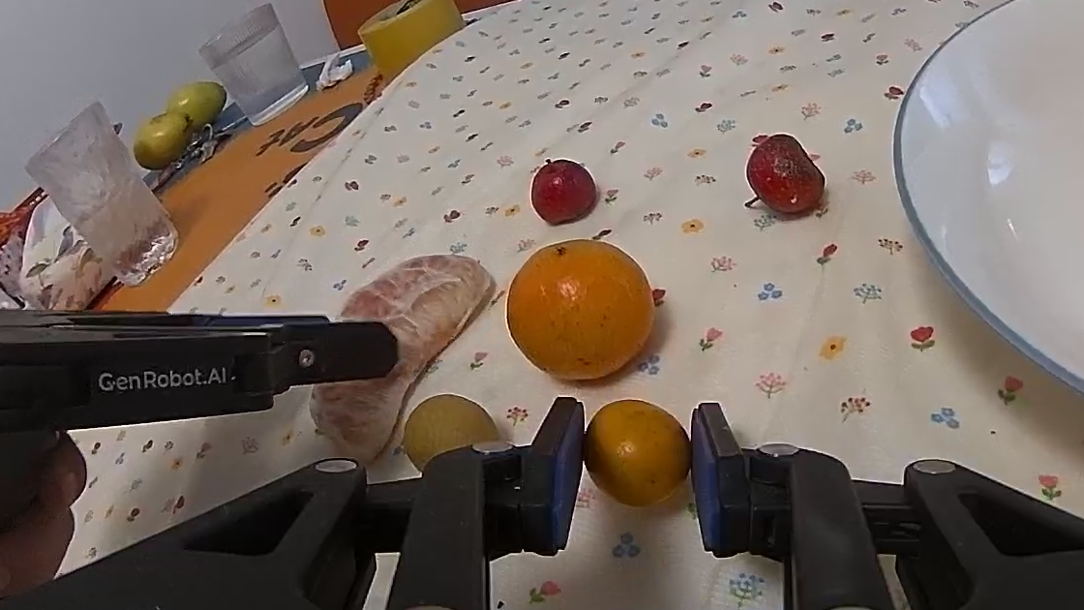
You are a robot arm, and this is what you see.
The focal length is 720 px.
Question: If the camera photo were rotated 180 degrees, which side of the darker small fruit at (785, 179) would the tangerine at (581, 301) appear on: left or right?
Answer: Right

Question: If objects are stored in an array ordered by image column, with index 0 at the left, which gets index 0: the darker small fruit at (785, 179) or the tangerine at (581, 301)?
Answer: The tangerine

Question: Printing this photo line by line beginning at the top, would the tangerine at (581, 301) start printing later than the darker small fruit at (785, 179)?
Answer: Yes

